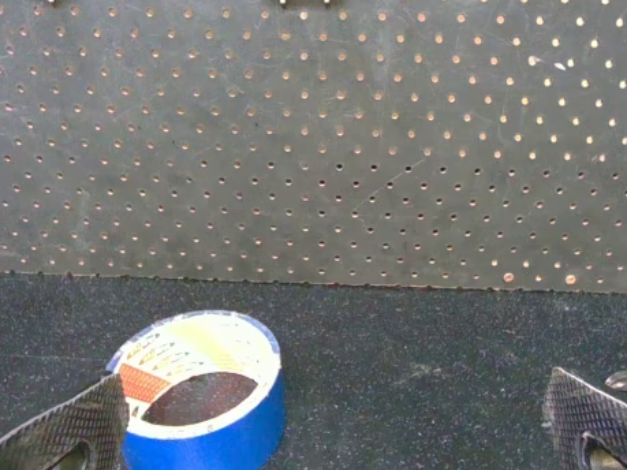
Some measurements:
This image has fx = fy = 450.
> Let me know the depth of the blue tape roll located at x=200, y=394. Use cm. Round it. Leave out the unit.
29
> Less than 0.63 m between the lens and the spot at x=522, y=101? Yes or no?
Yes
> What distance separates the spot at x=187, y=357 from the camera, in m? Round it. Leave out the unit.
0.29
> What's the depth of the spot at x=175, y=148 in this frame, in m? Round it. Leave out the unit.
0.34
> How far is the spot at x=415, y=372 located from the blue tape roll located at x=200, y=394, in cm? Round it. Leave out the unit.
14
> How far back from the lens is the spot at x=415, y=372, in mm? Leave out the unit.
296
